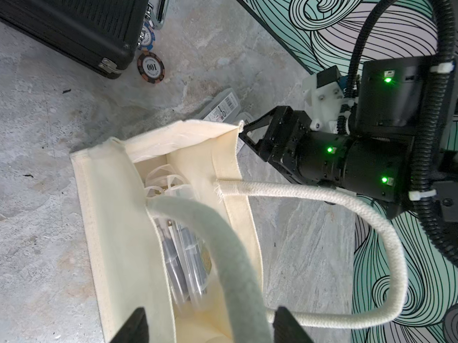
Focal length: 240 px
- In gripper-forward terms, how far away is the poker chip at (151, 67) from the tips? Roughly is fine. Answer in a sentence.
- I'd say 312 mm.
- In gripper-forward terms, how far away is the black case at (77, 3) from the tips? Roughly is fine. Answer in a sentence.
- It's 220 mm.
- how much do we translate the arm in the plane normal to the approach direction to target the poker chip at (151, 67)
Roughly is fine. Tell me briefly.
- Just 84 mm to the left and 65 mm up.
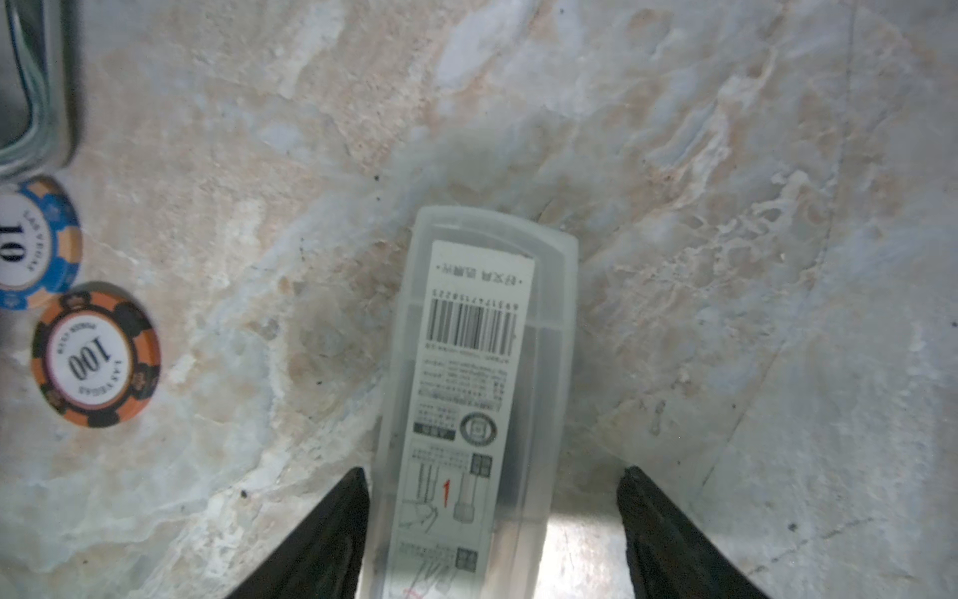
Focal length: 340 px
- In gripper-forward terms, how far away is the poker chip at (95, 338) from the tips? Roughly is fine. Answer in a sentence.
- I'd say 23 mm.
- how much do we translate the arm in the plane normal to the approach direction to target the poker chip at (95, 338)
Roughly is fine. Tell me briefly.
- Just 120 mm to the left and 31 mm up.
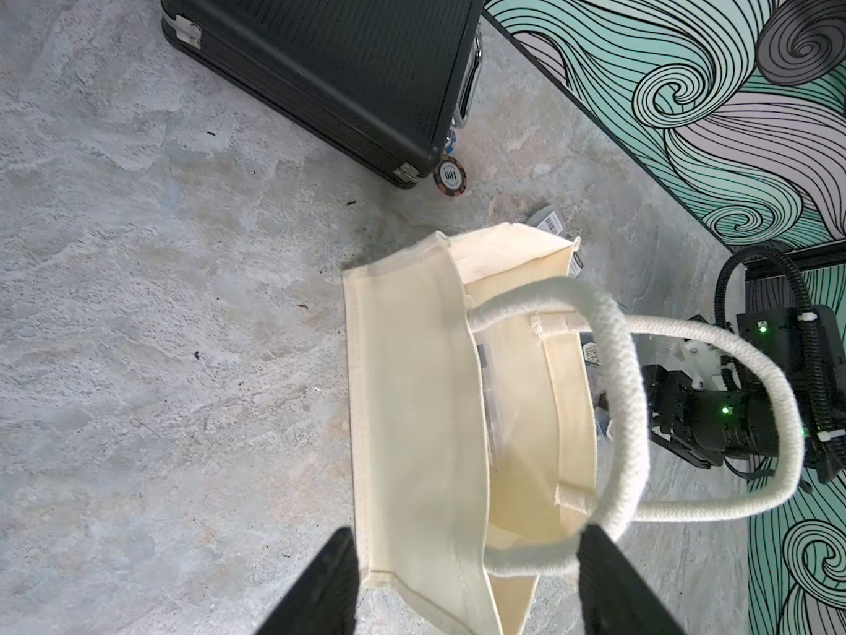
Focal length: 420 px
- In gripper-forward terms, how far away is the black case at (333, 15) from the tips? Roughly is fine. Answer in a sentence.
- I'd say 318 mm.
- how much do we translate the arm in the plane normal to the approach direction to target the black case
Roughly is fine. Tell me briefly.
- Just 104 mm to the left and 129 mm up.
